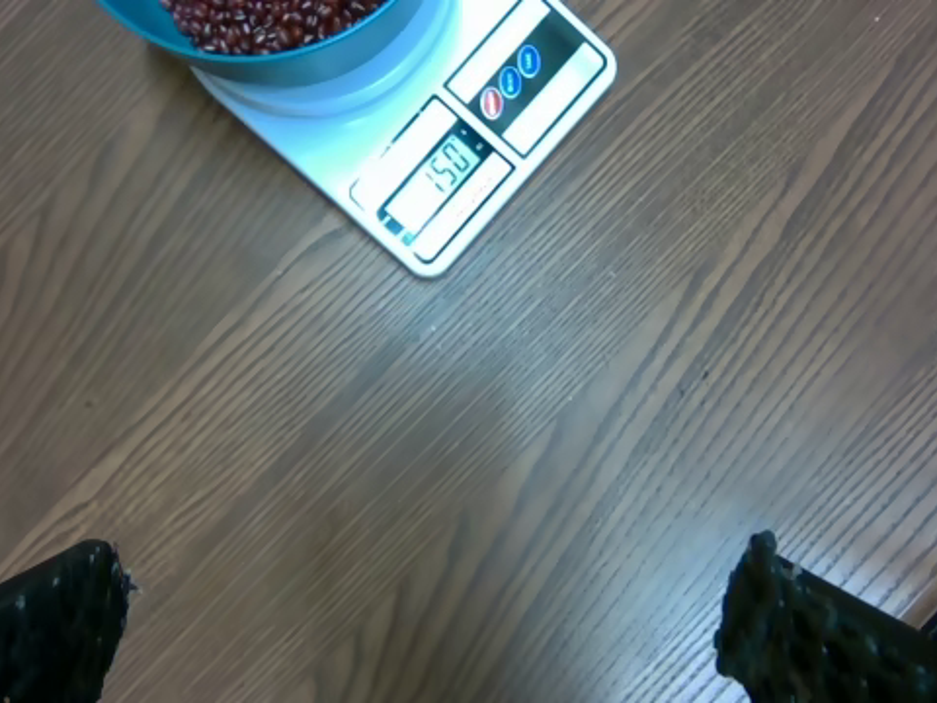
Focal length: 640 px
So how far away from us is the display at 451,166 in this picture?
32.2 centimetres.

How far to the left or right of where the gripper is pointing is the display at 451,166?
0.9 centimetres right.

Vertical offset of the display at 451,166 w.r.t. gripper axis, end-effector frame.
1.6 centimetres up.

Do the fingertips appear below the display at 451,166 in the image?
Yes.

